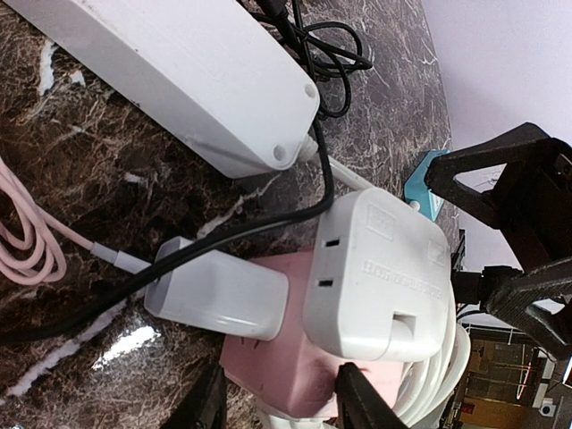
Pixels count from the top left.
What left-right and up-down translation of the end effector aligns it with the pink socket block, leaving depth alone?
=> right 1 millimetre and up 4 millimetres
